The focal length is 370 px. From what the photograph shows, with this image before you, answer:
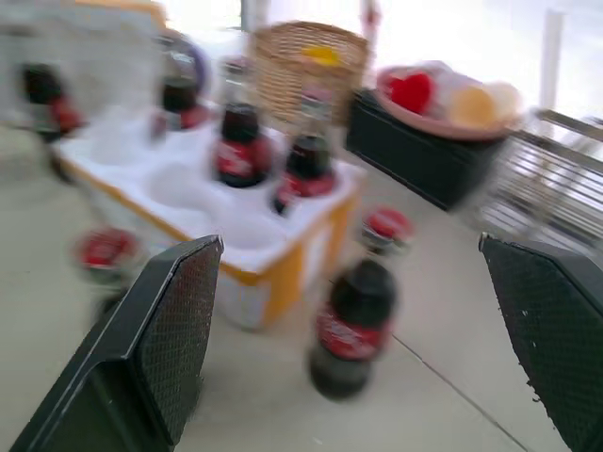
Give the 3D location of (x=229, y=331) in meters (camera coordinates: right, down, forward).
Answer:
(-0.061, 0.096, 0.334)

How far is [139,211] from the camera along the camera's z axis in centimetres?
29.8

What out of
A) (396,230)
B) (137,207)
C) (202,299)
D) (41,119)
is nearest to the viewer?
(202,299)

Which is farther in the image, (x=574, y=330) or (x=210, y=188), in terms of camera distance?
(x=210, y=188)

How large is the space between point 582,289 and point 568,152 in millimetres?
425

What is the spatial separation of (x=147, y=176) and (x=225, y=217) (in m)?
0.08

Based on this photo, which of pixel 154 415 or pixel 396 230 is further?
pixel 396 230

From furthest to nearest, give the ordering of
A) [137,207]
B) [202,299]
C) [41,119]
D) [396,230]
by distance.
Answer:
[41,119], [137,207], [396,230], [202,299]

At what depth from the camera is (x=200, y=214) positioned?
30.3 centimetres

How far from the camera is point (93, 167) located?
31.7cm

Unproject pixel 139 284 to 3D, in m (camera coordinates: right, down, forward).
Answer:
(-0.030, 0.011, 0.070)

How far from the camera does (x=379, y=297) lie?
0.23 meters

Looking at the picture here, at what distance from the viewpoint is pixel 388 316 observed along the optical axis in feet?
0.79

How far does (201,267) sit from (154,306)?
0.075 ft

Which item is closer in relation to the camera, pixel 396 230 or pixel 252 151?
pixel 396 230

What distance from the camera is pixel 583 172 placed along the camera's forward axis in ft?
1.35

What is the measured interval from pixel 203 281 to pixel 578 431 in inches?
3.11

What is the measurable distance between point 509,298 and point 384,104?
0.45m

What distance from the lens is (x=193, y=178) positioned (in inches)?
12.85

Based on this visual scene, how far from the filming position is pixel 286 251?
0.928 ft

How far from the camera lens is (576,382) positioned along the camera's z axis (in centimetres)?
6.6

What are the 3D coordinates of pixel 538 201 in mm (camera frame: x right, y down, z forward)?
(287, -29, 438)

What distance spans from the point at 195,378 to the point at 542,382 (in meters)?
0.07
